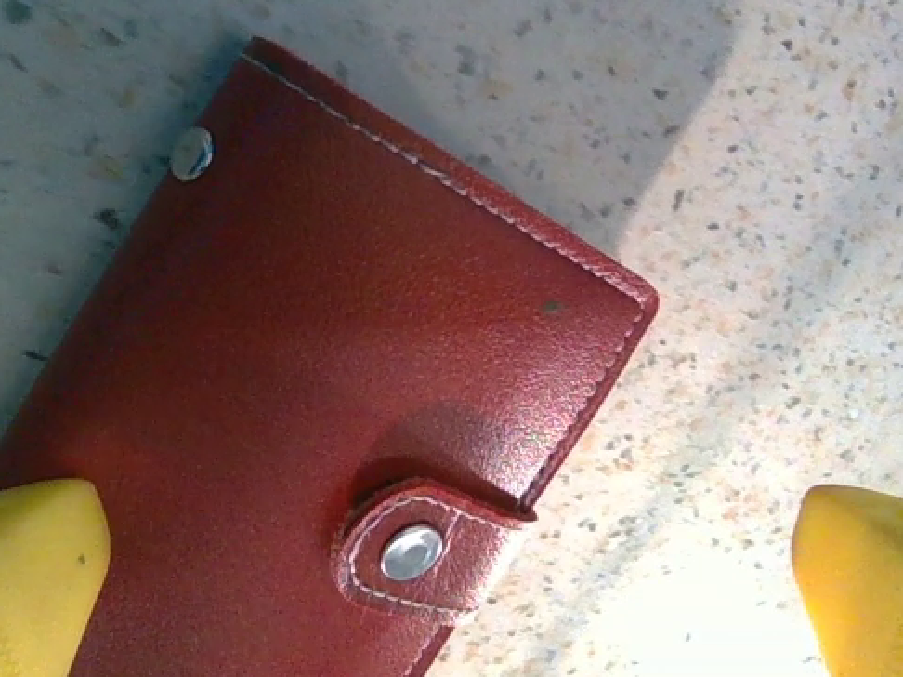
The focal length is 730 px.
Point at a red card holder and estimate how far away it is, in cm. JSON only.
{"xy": [320, 387], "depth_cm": 9.6}
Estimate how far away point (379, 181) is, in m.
0.09
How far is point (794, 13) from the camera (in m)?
0.13
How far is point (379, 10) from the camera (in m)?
0.10
